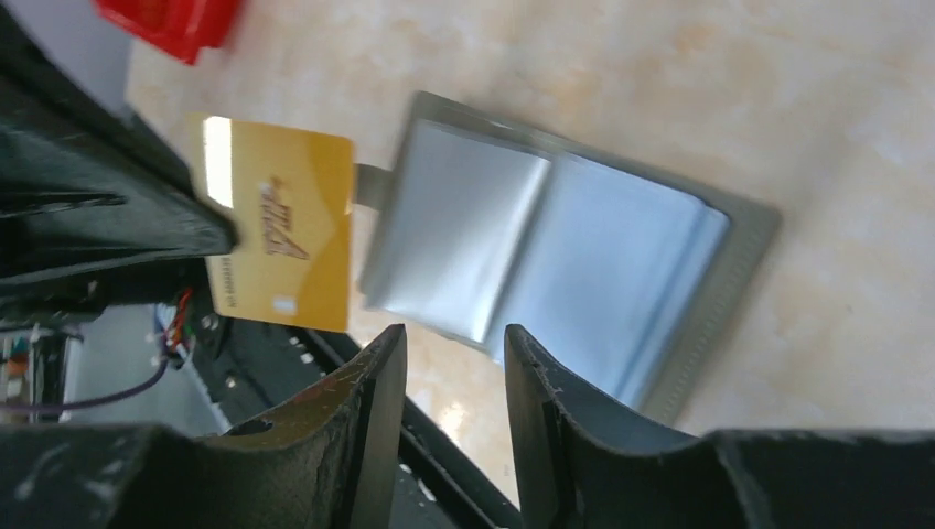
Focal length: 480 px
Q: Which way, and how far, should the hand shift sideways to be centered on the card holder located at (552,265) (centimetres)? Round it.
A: It's 4 centimetres right.
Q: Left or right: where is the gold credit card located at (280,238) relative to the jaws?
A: Left, judging by the image.
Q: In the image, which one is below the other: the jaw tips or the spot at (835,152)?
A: In the image, the jaw tips are below the spot at (835,152).
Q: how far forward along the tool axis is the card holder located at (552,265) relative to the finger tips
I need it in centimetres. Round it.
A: It's 5 centimetres.
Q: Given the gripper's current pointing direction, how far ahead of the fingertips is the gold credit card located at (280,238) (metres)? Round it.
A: Looks like 0.04 metres.
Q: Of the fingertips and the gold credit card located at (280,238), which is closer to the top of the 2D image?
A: The gold credit card located at (280,238) is nearer the top of the 2D image than the fingertips.
